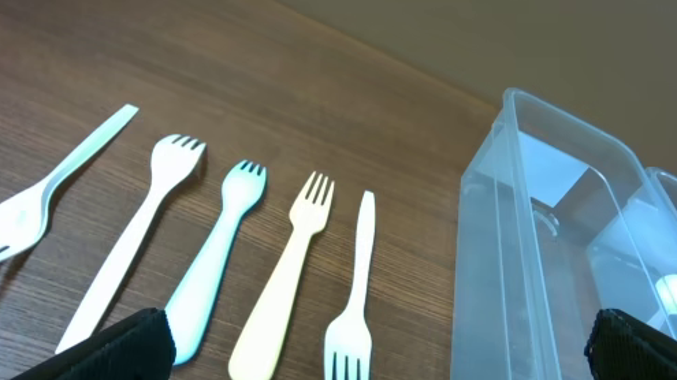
gripper pushed 5 centimeters where it points... still short of the pale white fork at (x=8, y=231)?
yes
Horizontal alignment with the pale white fork at (x=8, y=231) requires moving which way, left or right?
left
